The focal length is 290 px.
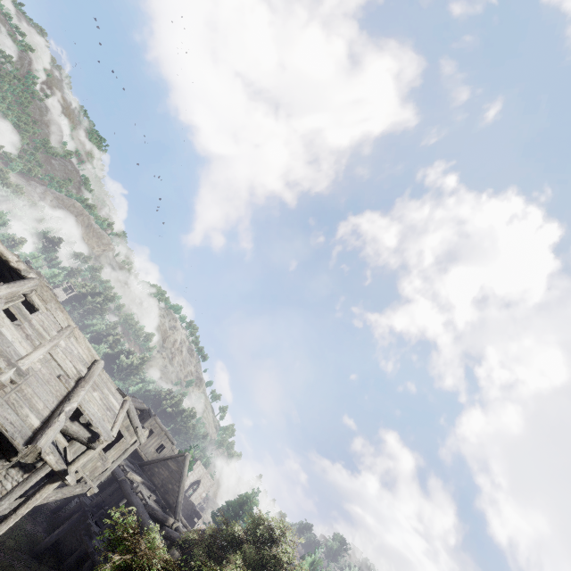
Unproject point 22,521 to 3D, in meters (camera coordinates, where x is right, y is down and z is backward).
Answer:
(-16.48, 14.80, -17.91)

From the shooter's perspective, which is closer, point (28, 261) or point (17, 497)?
point (17, 497)

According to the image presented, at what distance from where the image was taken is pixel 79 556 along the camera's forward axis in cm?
1775

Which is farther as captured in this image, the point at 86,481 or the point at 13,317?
the point at 13,317

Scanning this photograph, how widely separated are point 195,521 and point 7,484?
42.4 metres

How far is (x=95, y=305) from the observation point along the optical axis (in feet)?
255

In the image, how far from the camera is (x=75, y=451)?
13.1m

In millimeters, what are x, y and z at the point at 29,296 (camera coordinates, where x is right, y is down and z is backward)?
(-13549, 591, -15133)

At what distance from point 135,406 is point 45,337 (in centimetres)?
2518

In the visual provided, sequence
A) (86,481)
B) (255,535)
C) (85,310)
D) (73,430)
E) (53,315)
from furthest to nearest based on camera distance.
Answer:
1. (85,310)
2. (255,535)
3. (86,481)
4. (53,315)
5. (73,430)

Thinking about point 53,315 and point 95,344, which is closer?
point 53,315

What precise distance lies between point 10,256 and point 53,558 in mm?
18904

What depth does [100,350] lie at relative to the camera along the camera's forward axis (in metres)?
77.1

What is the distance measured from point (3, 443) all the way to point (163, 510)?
49.1 feet

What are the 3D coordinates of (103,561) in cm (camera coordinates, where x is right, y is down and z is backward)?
(-942, 1433, -1482)

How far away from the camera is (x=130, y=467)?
22172 mm

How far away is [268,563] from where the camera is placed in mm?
12852

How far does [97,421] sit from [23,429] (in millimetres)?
3600

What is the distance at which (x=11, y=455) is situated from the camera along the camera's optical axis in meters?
8.33

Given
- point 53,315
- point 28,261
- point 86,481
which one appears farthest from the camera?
point 28,261

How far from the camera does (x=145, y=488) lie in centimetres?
1998

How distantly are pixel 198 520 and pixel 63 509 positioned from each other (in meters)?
26.6

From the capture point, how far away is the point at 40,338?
11.1m
